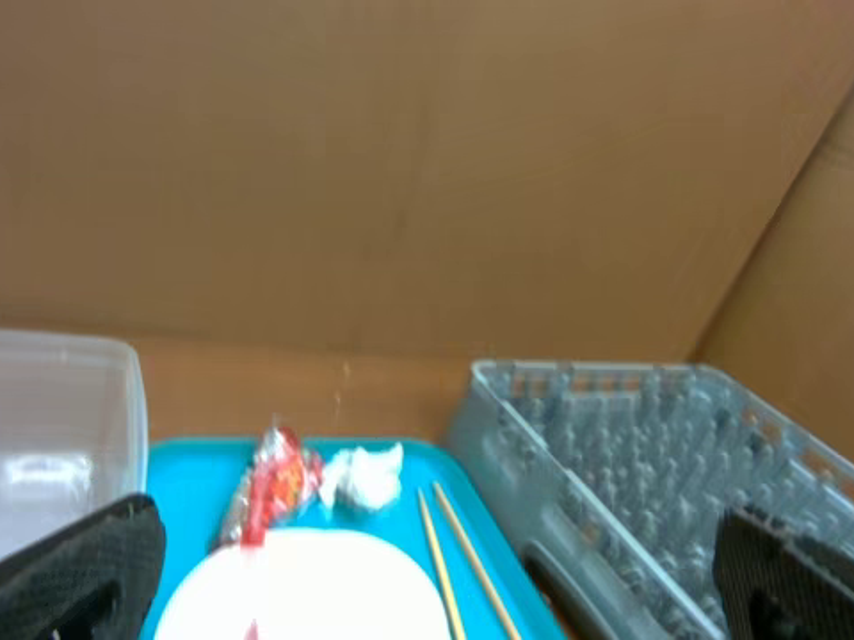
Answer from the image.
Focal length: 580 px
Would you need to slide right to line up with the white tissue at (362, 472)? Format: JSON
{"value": false}

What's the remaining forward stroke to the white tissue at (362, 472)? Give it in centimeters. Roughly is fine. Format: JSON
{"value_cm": 31}

